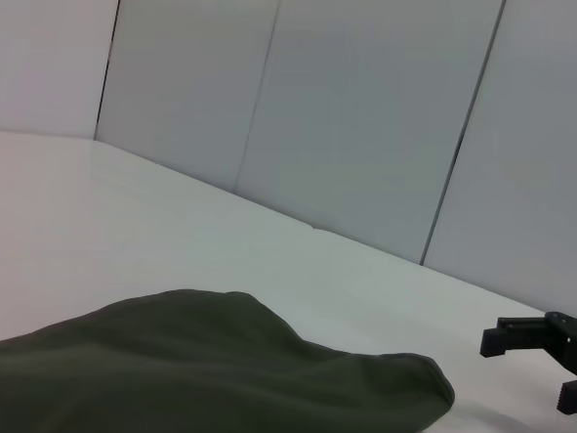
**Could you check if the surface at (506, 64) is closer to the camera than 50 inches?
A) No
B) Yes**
B

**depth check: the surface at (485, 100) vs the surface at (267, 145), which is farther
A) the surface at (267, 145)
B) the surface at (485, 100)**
A

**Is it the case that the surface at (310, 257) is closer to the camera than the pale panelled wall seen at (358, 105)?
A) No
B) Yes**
B

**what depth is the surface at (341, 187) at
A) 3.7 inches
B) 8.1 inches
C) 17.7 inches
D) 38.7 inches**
D

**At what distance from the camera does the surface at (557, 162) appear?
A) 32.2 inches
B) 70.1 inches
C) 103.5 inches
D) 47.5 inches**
A

